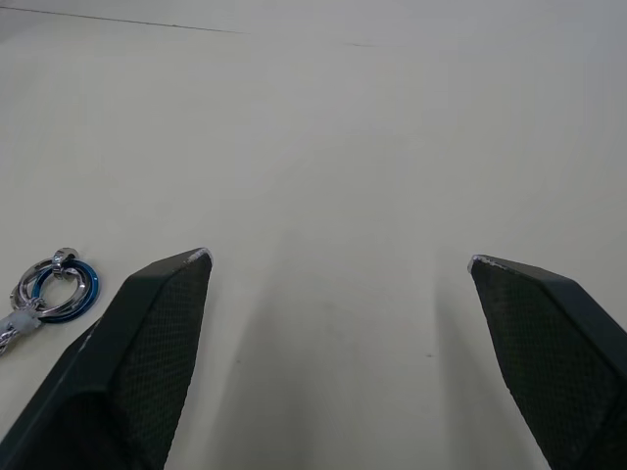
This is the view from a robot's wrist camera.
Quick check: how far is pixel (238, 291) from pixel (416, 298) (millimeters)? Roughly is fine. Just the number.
57

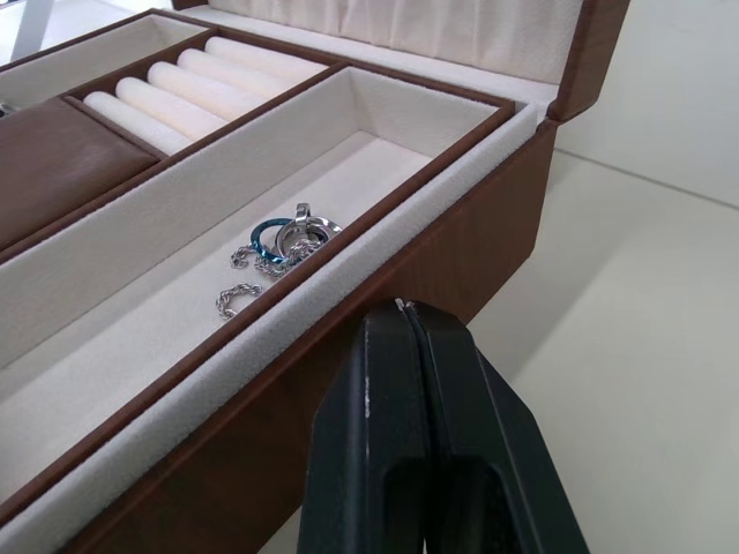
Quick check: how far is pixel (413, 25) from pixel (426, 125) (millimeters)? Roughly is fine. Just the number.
48

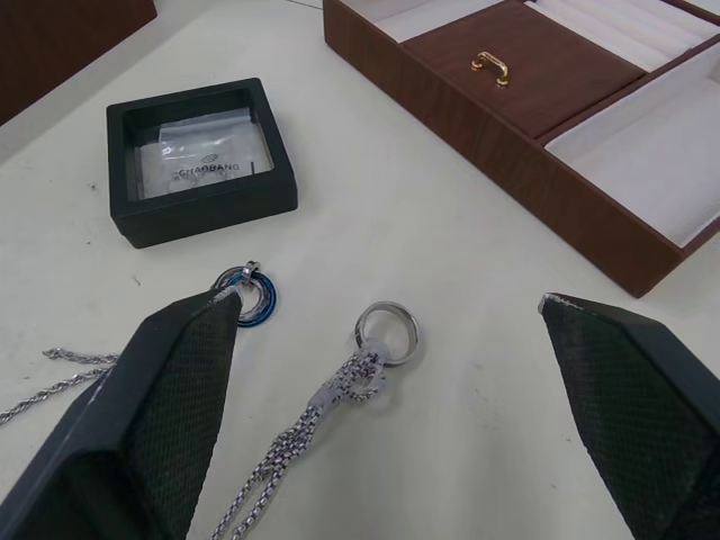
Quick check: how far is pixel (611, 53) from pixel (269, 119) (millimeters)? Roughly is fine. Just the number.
162

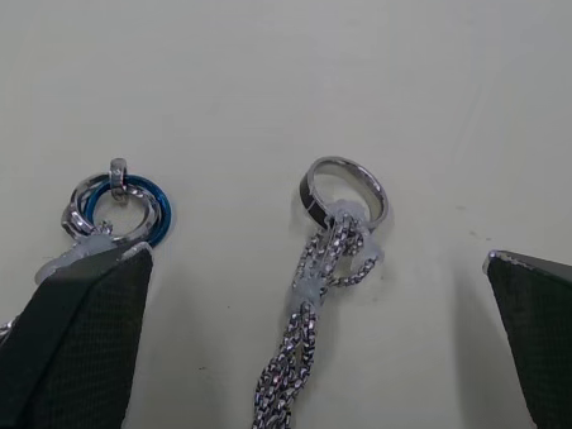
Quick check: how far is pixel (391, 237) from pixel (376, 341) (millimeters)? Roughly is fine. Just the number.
27

